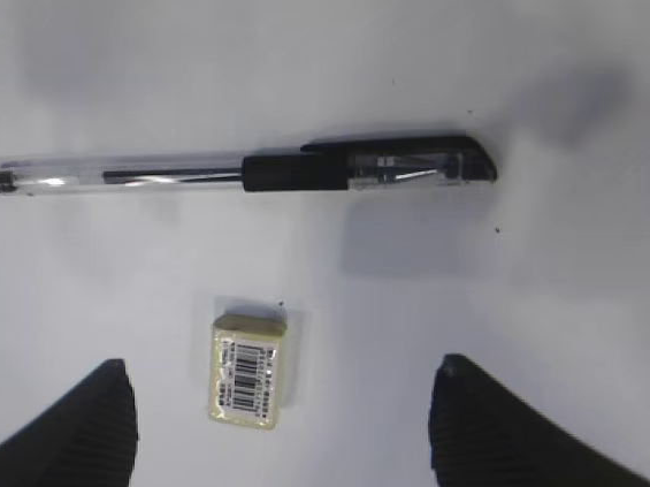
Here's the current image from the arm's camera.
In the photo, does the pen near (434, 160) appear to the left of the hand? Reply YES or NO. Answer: NO.
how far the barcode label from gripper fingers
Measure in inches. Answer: 2.0
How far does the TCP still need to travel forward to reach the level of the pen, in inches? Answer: 1.8
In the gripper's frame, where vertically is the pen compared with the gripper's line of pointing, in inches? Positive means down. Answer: -1.3
